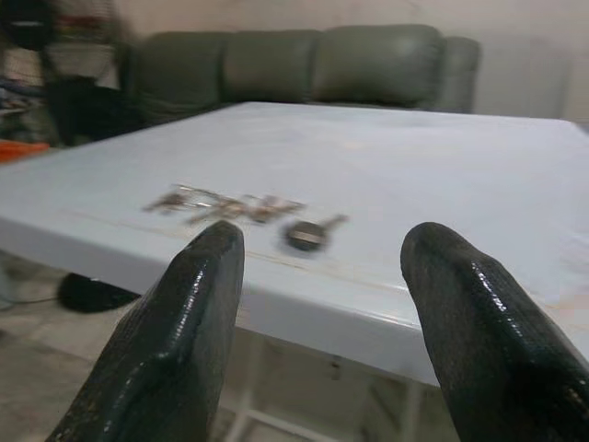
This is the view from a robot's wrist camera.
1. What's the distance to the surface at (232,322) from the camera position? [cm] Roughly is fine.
Looks like 9 cm.
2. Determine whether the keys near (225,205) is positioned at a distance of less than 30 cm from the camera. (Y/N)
N
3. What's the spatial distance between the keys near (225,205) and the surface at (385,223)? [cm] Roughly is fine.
About 15 cm.
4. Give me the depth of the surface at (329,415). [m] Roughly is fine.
Close to 0.94 m.
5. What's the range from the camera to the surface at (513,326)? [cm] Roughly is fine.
Roughly 6 cm from the viewpoint.
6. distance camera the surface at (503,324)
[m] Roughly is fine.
About 0.06 m.
